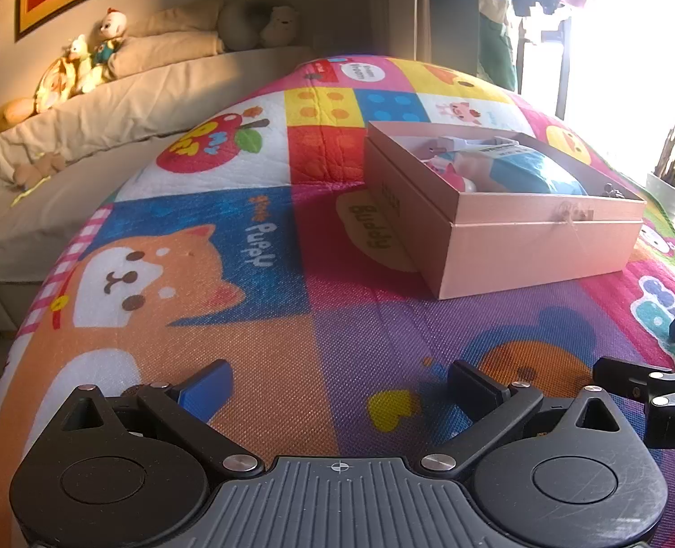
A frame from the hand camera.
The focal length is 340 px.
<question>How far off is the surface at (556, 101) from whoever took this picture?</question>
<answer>approx. 206.7 cm</answer>
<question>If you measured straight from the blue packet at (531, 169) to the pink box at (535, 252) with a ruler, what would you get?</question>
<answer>approx. 6.2 cm</answer>
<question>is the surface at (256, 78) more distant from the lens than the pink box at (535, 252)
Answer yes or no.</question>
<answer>yes</answer>
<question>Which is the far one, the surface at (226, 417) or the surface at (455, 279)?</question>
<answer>the surface at (455, 279)</answer>
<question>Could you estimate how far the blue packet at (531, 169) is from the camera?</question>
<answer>approx. 19.9 cm</answer>
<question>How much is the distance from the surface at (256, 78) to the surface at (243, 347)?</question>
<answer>approx. 113.1 cm</answer>
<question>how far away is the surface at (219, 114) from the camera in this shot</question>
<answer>approx. 41.3 cm</answer>
